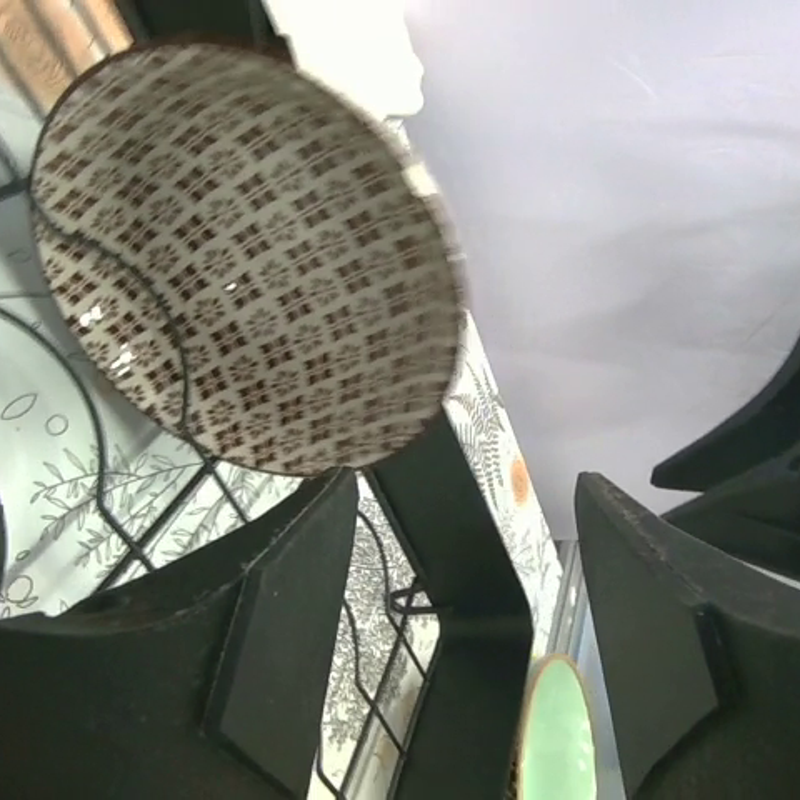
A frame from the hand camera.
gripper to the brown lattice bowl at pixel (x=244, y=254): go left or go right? left
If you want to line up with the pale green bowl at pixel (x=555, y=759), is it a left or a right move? right
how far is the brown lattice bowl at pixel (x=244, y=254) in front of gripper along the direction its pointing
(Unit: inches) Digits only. 3.0
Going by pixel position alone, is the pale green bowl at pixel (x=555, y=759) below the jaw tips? yes
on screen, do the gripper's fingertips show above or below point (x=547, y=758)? above
